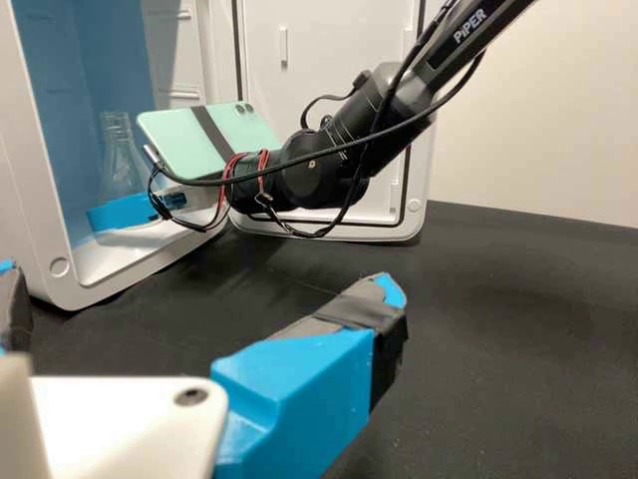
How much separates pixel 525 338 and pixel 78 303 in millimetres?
428

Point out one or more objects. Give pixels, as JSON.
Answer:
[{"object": "flask", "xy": [117, 160]}]

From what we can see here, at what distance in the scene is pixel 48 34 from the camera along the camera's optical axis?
58.1 centimetres

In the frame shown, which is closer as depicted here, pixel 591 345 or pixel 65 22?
pixel 591 345

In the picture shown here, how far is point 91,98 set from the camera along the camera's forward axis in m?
0.645

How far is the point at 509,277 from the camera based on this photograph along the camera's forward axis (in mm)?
524

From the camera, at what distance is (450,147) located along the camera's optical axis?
0.733 metres

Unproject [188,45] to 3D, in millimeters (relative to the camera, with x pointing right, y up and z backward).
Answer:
(-153, 234, -539)

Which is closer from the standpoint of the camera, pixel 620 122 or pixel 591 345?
pixel 591 345

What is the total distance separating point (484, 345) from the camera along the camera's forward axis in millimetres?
408

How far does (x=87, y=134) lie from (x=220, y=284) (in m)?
0.337

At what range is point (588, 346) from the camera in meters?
0.410

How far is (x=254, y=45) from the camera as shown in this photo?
53.1 centimetres

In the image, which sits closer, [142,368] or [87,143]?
[142,368]

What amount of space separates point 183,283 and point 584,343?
408 mm

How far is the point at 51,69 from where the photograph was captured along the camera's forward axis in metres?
0.593

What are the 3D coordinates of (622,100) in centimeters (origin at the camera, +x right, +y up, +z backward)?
(42.3, 19.5, -62.6)

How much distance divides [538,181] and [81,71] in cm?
69.0
